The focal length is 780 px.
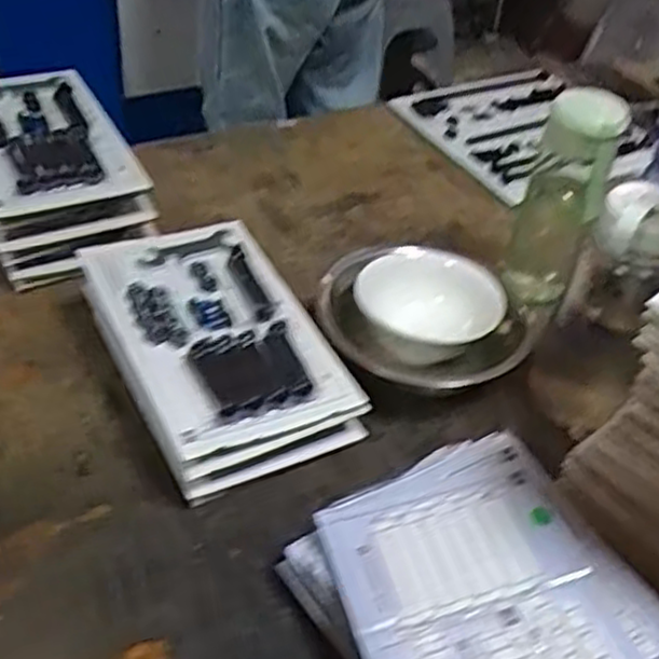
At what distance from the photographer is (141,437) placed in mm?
630

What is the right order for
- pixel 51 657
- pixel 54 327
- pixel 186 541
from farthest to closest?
pixel 54 327 → pixel 186 541 → pixel 51 657

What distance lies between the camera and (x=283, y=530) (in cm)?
56.4

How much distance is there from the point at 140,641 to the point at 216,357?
21.1 centimetres

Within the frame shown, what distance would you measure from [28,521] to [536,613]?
0.355m

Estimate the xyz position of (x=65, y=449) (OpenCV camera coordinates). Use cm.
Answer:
(-20.8, 9.4, 61.4)

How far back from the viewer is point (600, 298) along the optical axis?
714 millimetres

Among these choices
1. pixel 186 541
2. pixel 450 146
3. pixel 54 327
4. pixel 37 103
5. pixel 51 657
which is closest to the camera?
pixel 51 657

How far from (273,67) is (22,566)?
3.618ft

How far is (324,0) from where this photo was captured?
1337 millimetres

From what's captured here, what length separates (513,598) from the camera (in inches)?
18.68

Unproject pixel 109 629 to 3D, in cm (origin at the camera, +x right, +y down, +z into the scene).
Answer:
(-14.3, 19.5, 50.7)

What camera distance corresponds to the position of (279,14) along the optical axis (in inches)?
52.73

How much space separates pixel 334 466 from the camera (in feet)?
2.052

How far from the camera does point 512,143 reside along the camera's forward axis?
101.4cm

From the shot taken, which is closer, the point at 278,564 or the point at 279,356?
the point at 278,564

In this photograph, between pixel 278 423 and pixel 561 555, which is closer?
pixel 561 555

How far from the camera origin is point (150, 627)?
51.3cm

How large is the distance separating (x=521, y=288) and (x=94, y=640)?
1.635ft

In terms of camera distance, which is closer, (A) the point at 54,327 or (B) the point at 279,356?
(B) the point at 279,356

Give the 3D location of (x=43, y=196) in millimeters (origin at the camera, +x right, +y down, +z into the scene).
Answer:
(-254, -118, 698)

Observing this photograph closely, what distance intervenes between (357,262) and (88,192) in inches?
10.06

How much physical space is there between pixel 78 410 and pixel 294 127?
1.732ft
